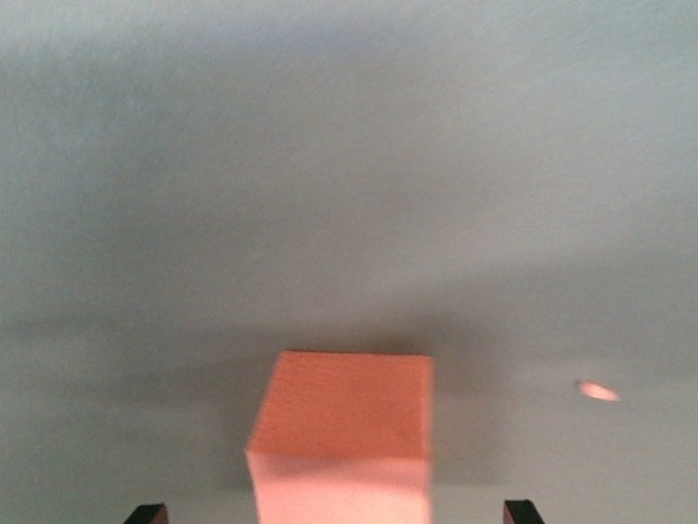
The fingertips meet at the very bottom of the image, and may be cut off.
fingers to the orange block @ (339,439) forward along the gripper's axis (centimeters) ... 2.5
EE vertical move in image to aim at the orange block @ (339,439) ... up
